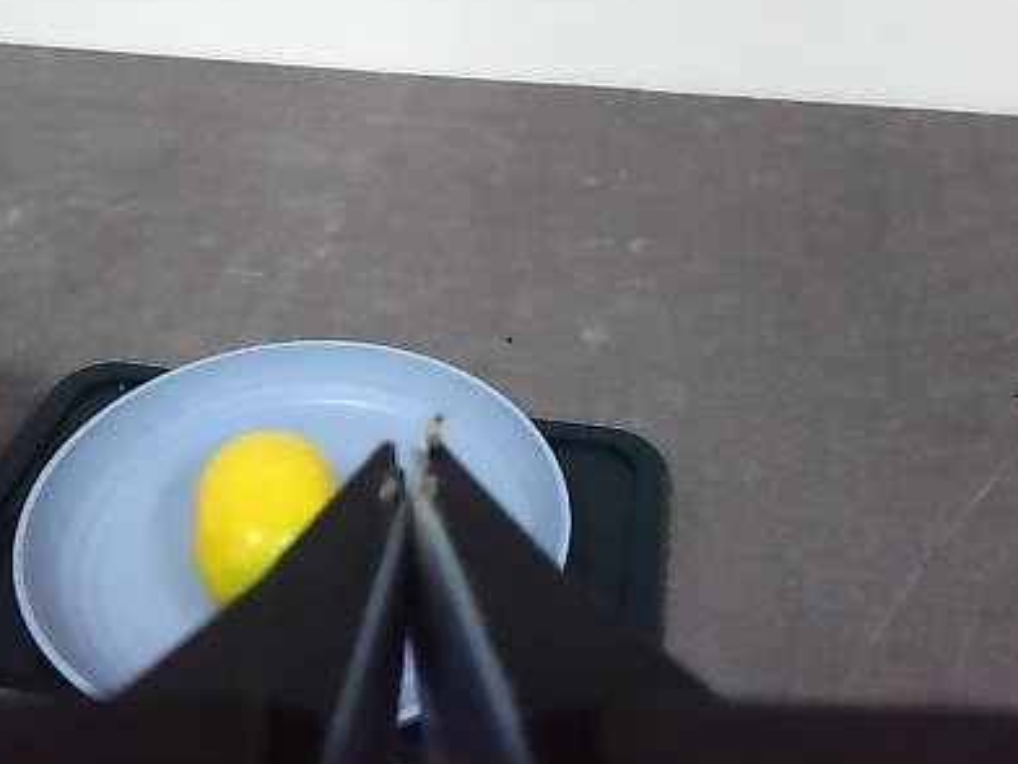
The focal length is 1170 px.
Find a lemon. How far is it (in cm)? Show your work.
Position in the image: (263, 510)
Edges: (196, 564), (305, 439)
Span in pixels = √((305 - 196)² + (564 - 439)²) = 166 px
True span ≈ 5.6 cm
Depth = focal length × true span / span in pixels = 1170 × 5.6 / 166 = 39.5 cm
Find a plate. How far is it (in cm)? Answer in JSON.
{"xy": [118, 536], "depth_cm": 44.2}
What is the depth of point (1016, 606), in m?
0.426
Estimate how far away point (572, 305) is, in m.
0.587
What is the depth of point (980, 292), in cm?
58.9
